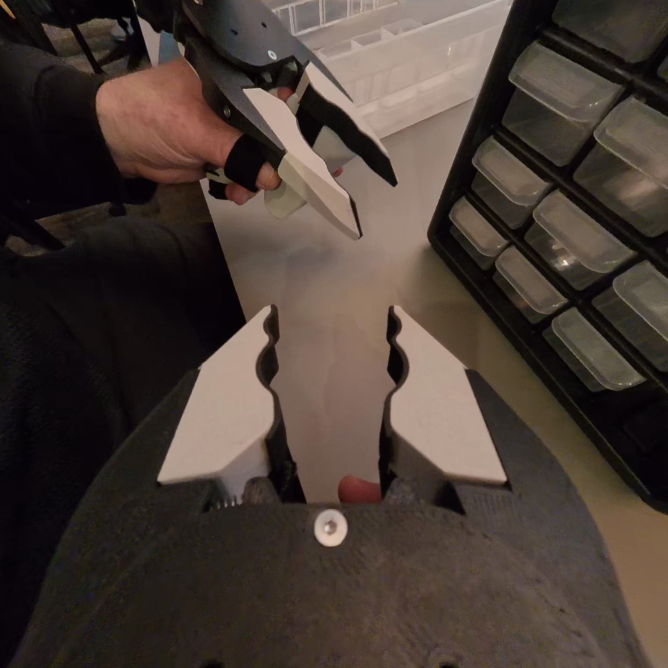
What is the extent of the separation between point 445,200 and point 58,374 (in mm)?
320

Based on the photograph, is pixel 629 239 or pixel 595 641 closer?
pixel 595 641

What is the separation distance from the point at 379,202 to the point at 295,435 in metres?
0.262

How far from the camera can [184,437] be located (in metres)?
0.069

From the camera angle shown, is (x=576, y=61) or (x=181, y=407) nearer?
(x=181, y=407)

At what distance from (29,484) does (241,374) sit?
0.172 metres

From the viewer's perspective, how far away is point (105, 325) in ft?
0.811

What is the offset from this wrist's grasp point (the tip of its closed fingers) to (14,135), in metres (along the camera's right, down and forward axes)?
(-0.208, -0.114, 0.029)

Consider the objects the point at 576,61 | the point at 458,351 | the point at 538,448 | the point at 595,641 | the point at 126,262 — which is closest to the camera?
the point at 595,641

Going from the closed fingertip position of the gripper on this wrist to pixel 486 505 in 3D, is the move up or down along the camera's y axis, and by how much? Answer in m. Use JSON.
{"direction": "down", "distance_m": 0.049}

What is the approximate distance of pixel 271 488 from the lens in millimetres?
58

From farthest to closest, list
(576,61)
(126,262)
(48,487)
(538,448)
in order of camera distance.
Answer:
(126,262) > (48,487) > (576,61) > (538,448)

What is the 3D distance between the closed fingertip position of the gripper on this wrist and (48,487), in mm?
197

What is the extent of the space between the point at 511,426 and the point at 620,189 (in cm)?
15.3

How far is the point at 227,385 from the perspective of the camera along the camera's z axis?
84mm

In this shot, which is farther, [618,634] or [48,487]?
[48,487]

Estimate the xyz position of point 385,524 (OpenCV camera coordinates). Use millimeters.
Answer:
(9, 34, 50)

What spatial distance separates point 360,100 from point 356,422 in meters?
0.335

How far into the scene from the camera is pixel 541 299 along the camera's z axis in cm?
19.6

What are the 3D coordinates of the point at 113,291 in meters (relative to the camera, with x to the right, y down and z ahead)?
(-0.204, -0.039, 0.260)

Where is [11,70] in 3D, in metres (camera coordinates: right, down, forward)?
(-0.196, -0.160, 0.170)

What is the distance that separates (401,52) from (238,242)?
0.254m

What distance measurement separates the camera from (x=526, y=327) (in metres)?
0.225

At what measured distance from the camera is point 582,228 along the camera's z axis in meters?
0.158

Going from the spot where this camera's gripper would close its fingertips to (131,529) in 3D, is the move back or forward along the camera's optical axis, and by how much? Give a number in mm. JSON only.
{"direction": "back", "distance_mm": 100}

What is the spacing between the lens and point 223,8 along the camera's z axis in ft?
0.531

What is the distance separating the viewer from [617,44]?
0.404 feet
